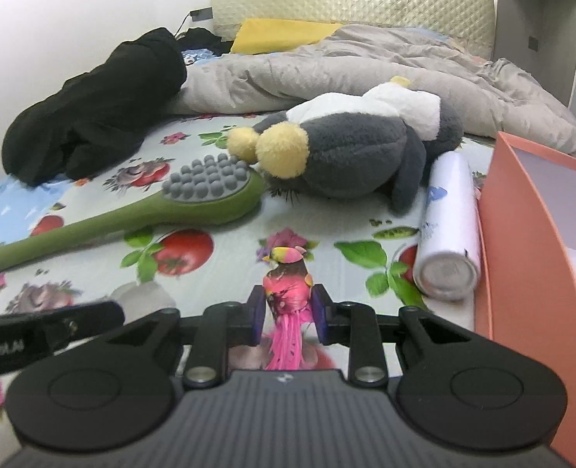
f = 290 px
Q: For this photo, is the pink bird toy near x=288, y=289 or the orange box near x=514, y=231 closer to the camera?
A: The pink bird toy
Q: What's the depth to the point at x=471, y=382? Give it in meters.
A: 0.047 m
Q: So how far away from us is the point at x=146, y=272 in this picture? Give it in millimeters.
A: 263 mm
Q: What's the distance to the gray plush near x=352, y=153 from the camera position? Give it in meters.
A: 0.238 m
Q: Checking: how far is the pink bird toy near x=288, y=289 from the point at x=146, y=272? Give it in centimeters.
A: 18.6 cm
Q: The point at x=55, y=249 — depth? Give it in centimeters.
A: 27.5 cm
